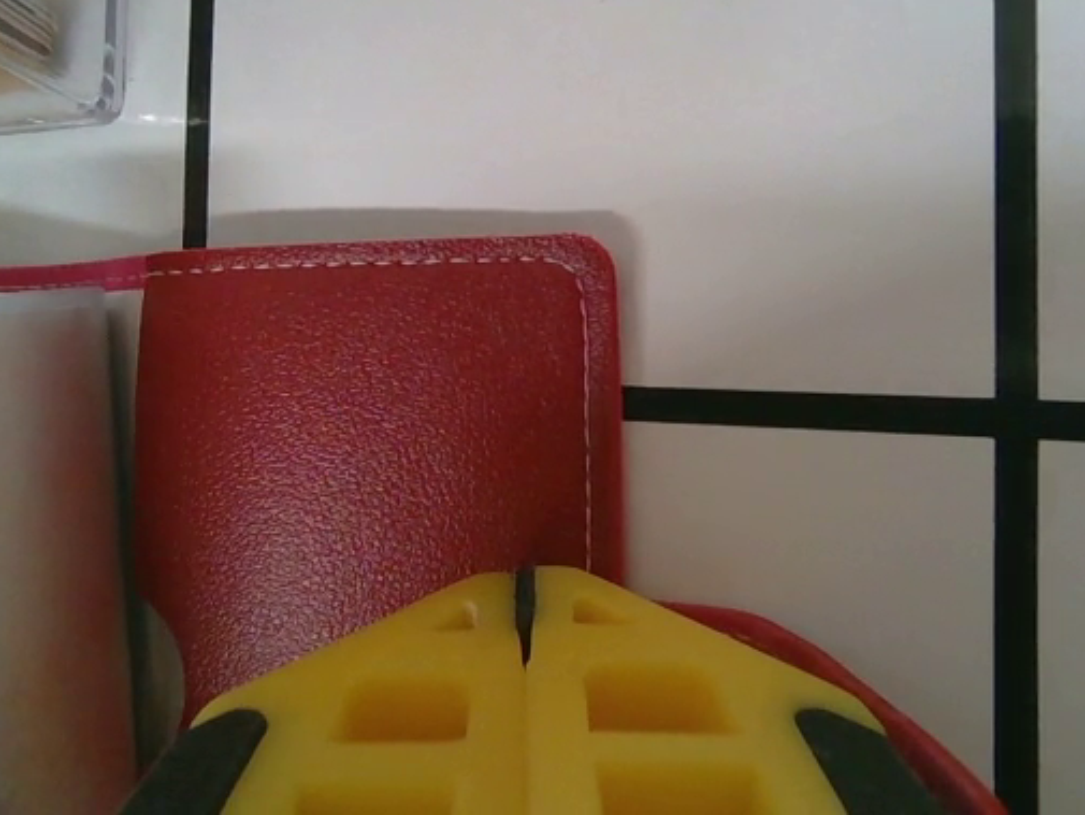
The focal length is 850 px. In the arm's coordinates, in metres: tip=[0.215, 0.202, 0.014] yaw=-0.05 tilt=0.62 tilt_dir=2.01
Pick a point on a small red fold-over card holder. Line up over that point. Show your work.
Small red fold-over card holder: at (370, 452)
Spot straight below the gripper: (544, 605)
Gap right in the image ≈ -0.019 m
Gap up in the image ≈ 0.018 m
Image right, in the arm's axes = (cos(yaw), sin(yaw)) = (cos(-0.05), sin(-0.05)) = (0.999, -0.050)
Image up, in the arm's axes = (-sin(yaw), cos(yaw)) = (0.050, 0.999)
Move = gap right · image right + gap up · image up = -0.019 · (0.999, -0.050) + 0.018 · (0.050, 0.999) = (-0.018, 0.019) m
Goal = tip + move = (0.215, 0.202) + (-0.018, 0.019) = (0.197, 0.221) m
Distance to move = √((-0.018)² + 0.019²) = 0.026 m
Lined up before the move (within 0.02 m)? 0.026 ≥ 0.02, so no
